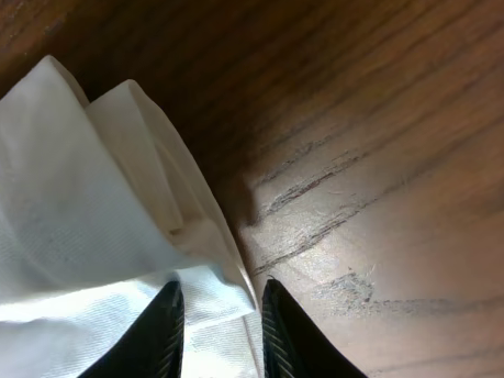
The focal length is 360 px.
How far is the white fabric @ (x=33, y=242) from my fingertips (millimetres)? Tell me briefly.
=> Looks like 49 mm.
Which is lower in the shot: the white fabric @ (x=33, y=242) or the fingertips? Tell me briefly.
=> The fingertips are lower in the shot.
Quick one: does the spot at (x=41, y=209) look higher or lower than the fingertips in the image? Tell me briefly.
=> In the image, the spot at (x=41, y=209) appears higher than the fingertips.
